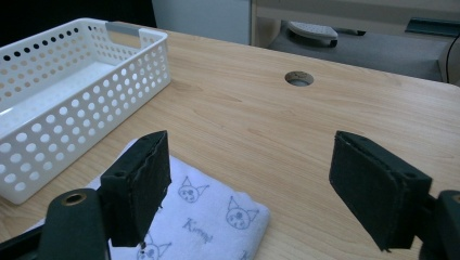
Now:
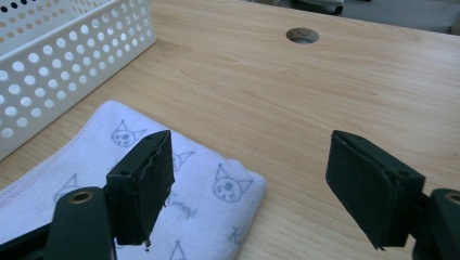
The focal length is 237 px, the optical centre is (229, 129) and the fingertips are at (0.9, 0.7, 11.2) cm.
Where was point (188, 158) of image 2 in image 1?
[204, 191]
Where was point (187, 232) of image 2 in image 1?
[205, 254]
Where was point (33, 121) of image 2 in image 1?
[67, 155]
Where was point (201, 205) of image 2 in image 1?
[216, 231]
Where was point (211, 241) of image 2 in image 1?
out of view
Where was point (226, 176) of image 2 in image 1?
[236, 206]
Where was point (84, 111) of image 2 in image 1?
[109, 145]
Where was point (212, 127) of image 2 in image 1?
[222, 162]
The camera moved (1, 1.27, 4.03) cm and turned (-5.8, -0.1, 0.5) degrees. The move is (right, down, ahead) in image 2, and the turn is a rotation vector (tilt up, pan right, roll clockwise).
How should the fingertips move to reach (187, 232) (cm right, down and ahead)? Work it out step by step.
In image 1: (205, 254)
Lens distortion: small
With the camera's turn undone = (205, 254) rotated by (5.8, 0.1, -0.5) degrees = (207, 225)
Parallax in x = 207 - 187 = 20 px
Pixels from centre = 207 - 229 = -22 px
Depth = (focal length * move right - pixels from centre * move ahead) / parallax = (237 * 1 - (-22) * 4.03) / 20 = (237 - (-88.66)) / 20 = 325.66 / 20 = 16.3 cm
Right of the camera = (x - centre x) * depth / focal length = (187 - 229) * 16.3 / 237 = -2.9 cm
Down from the camera = (y - centre y) * depth / focal length = (232 - 129) * 16.3 / 237 = 7.1 cm
Offset = (right, down, depth) - fingertips = (-2.9, 7.1, 16.3) - (0.9, 0.7, 11.2) = (-3.8, 6.4, 5.1) cm
Between the fingers? no
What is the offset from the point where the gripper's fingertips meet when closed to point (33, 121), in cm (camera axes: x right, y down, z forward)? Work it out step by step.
In image 1: (67, 155)
Lens distortion: small
With the camera's turn undone = (67, 155) rotated by (5.8, 0.1, -0.5) degrees = (69, 132)
Parallax in x = 69 - 33 = 36 px
Pixels from centre = 69 - 229 = -160 px
Depth = (focal length * move right - pixels from centre * move ahead) / parallax = (237 * 1 - (-160) * 4.03) / 36 = (237 - (-644.8)) / 36 = 881.8 / 36 = 24.5 cm
Right of the camera ~ -20.6 cm
Down from the camera ~ -0.8 cm
Offset = (right, down, depth) - fingertips = (-20.6, -0.8, 24.5) - (0.9, 0.7, 11.2) = (-21.5, -1.5, 13.3) cm
Between the fingers? no
